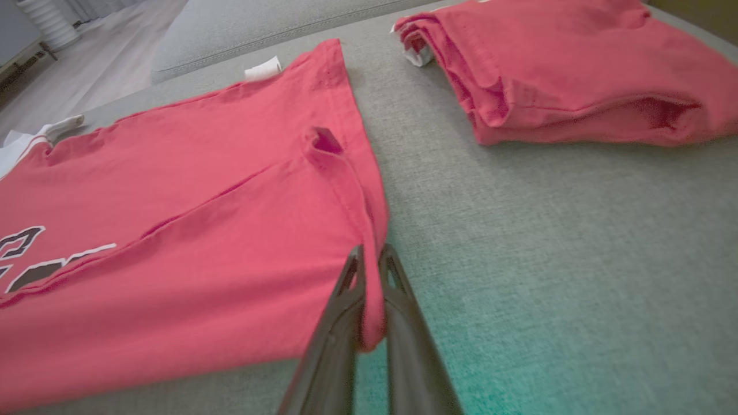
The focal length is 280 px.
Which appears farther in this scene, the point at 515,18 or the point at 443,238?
the point at 515,18

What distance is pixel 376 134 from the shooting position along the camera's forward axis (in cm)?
17.3

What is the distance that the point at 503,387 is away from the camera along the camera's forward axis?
0.323 feet

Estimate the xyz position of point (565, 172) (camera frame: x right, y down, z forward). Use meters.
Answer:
(0.096, -0.028, 0.139)

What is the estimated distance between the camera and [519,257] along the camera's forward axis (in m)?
0.121

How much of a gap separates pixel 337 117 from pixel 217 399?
157 mm

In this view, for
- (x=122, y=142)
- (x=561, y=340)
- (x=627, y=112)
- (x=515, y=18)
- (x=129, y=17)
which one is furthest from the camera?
(x=129, y=17)

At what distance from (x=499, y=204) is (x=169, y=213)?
17.5 centimetres

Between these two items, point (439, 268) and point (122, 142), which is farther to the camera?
point (122, 142)

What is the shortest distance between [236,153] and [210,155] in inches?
0.74

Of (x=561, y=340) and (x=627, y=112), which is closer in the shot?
(x=561, y=340)

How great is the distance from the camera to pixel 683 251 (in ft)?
0.360

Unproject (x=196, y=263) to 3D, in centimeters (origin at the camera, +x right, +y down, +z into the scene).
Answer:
(-8.1, 1.6, 13.0)

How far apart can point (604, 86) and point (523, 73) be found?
0.115 feet

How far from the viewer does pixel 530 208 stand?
0.131 meters

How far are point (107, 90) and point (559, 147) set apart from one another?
1990 mm

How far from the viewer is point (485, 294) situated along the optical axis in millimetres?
116

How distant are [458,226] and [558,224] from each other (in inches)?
1.71

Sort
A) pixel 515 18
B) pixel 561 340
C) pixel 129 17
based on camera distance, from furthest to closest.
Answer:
pixel 129 17
pixel 515 18
pixel 561 340

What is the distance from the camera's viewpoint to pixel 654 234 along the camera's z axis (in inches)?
4.55

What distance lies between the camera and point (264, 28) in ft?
1.460

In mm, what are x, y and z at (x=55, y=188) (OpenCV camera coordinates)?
(-229, -30, 194)

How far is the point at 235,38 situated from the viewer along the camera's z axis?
0.447 meters
